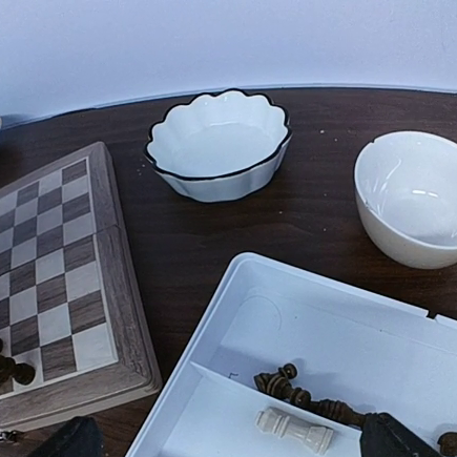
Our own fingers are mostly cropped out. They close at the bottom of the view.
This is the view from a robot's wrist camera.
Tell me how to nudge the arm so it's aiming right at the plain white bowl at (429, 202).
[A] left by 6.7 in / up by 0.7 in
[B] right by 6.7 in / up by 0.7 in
B
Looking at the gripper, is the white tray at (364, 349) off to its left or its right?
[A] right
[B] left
A
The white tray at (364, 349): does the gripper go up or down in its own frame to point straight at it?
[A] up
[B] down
B
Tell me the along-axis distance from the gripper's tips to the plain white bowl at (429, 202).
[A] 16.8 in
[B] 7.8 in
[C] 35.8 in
B
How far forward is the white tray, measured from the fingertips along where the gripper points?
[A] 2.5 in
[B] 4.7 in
B
